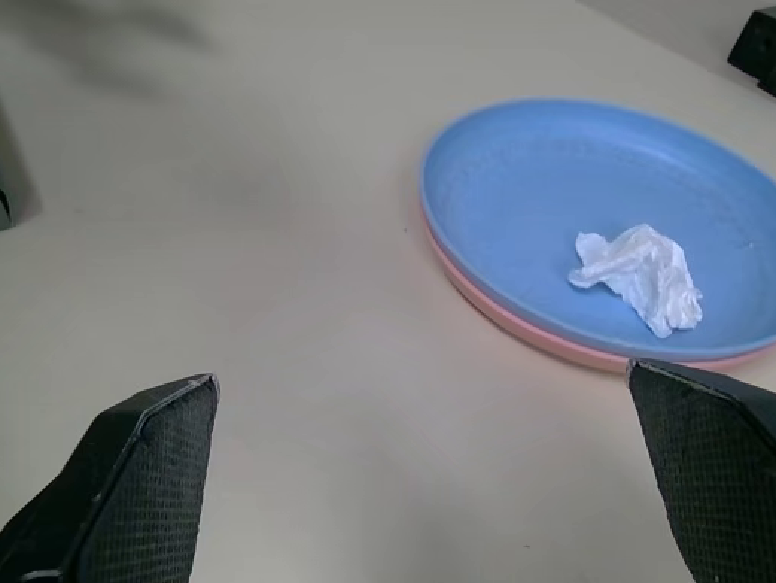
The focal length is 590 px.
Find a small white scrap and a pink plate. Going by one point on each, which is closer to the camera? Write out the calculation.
Small white scrap: pixel (642, 264), depth ≈ 28.0 cm
Pink plate: pixel (545, 342), depth ≈ 24.9 cm
Compare the depths: 24.9 < 28.0
Answer: pink plate
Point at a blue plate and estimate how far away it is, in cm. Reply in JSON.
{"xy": [523, 175], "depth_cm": 33.4}
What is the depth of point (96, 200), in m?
0.304
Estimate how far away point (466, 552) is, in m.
0.200
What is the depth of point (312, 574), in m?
0.192
